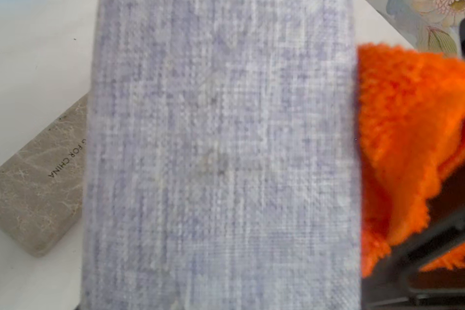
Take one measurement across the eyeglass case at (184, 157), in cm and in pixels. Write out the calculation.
Real span ≈ 5.7 cm
Opposite edges: (87, 157), (359, 158)
Span in the image = √((359 - 87)² + (158 - 157)²) = 272 px
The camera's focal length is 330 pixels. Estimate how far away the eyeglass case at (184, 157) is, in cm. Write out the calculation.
Depth = focal length × real span / span in the image = 330 × 5.7 / 272 = 6.9 cm
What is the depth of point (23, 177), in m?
0.25
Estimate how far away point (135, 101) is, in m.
0.07
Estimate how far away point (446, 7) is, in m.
0.58
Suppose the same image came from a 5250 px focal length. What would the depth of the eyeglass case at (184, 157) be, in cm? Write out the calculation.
Depth = focal length × real span / span in the image = 5250 × 5.7 / 272 = 110.0 cm
